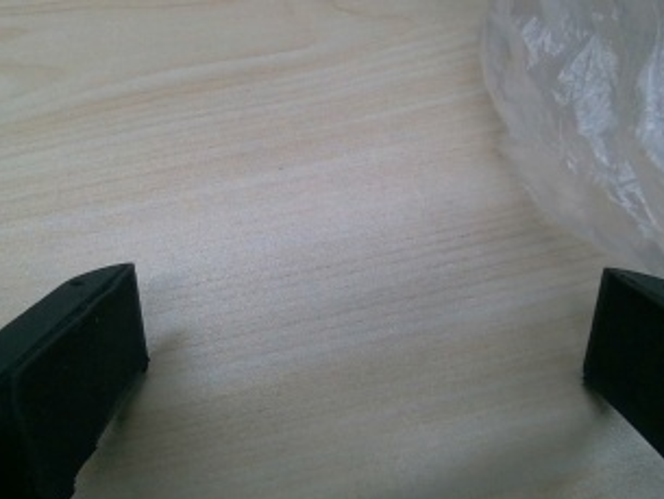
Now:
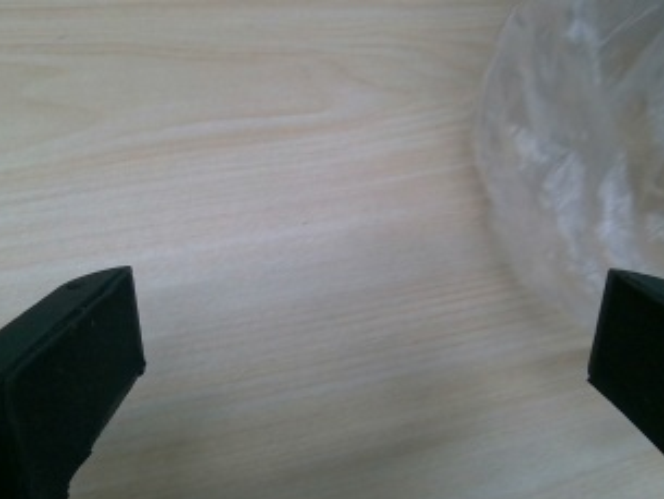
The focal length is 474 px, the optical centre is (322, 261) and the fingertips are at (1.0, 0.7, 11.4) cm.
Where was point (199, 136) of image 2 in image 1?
[166, 84]
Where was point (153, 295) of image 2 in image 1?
[124, 250]
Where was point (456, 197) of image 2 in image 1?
[463, 128]
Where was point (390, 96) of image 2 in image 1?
[385, 25]
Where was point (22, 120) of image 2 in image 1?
out of view
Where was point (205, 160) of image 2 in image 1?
[172, 108]
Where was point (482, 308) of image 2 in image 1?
[495, 254]
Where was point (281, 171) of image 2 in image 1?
[257, 113]
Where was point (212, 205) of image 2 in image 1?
[178, 155]
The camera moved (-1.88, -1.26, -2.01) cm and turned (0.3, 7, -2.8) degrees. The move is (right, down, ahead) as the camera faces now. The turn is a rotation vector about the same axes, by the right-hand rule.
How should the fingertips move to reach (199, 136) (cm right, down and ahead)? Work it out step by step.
In image 1: (166, 84)
Lens distortion: small
Without the rotation = (166, 84) rotated by (-0.3, -7, 2.8) degrees = (109, 69)
Disparity in x = 109 - 199 = -90 px
Pixels from centre = 109 - 322 = -213 px
Depth = (focal length * move right - pixels from centre * move ahead) / disparity = (474 * (-1.88) - (-213) * (-2.01)) / (-90) = (-891.12 - 428.13) / (-90) = -1319.25 / (-90) = 14.7 cm
Right of the camera = (x - centre x) * depth / focal length = (199 - 322) * 14.7 / 474 = -3.8 cm
Down from the camera = (y - centre y) * depth / focal length = (136 - 261) * 14.7 / 474 = -3.9 cm
Offset = (right, down, depth) - fingertips = (-3.8, -3.9, 14.7) - (1.0, 0.7, 11.4) = (-4.8, -4.6, 3.3) cm
If I closed now, would that point be between the fingertips? no
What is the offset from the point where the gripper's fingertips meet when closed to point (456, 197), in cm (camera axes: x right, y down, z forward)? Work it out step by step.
In image 1: (463, 128)
Lens distortion: small
Without the rotation = (463, 128) rotated by (-0.3, -7, 2.8) degrees = (408, 140)
Disparity in y = 140 - 197 = -57 px
Pixels from centre = 140 - 261 = -121 px
Depth = (focal length * move down - pixels from centre * move ahead) / disparity = (474 * (-1.26) - (-121) * (-2.01)) / (-57) = (-597.24 - 243.21) / (-57) = -840.45 / (-57) = 14.7 cm
Right of the camera = (x - centre x) * depth / focal length = (456 - 322) * 14.7 / 474 = 4.2 cm
Down from the camera = (y - centre y) * depth / focal length = (197 - 261) * 14.7 / 474 = -2.0 cm
Offset = (right, down, depth) - fingertips = (4.2, -2.0, 14.7) - (1.0, 0.7, 11.4) = (3.2, -2.7, 3.3) cm
If I closed now, would that point be between the fingertips? no
